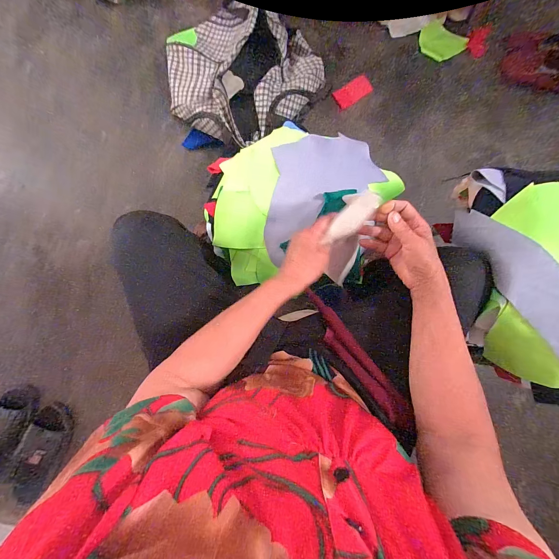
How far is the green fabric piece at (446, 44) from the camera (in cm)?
93.9
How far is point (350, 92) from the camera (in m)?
0.921
